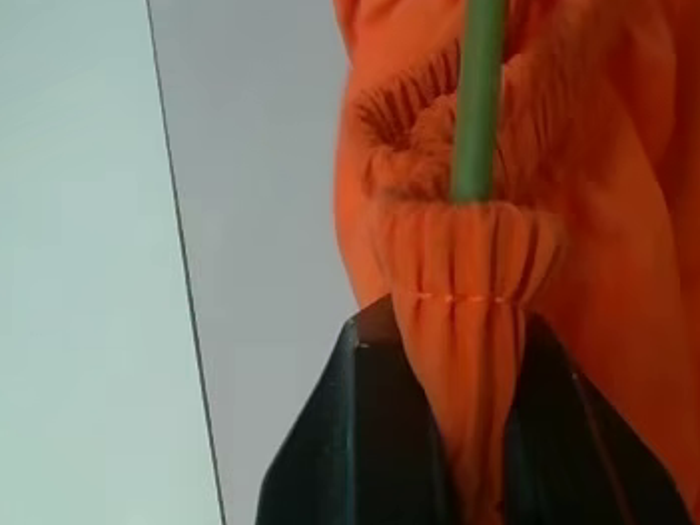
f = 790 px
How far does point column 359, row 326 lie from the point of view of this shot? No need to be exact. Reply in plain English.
Along the camera's viewing axis, point column 359, row 326 is 7 centimetres out.
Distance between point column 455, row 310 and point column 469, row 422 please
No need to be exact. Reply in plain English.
Point column 455, row 310 and point column 469, row 422 are 1 centimetre apart.
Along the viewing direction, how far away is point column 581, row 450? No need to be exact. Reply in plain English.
Seen from the camera, point column 581, row 450 lies at a depth of 6 centimetres.
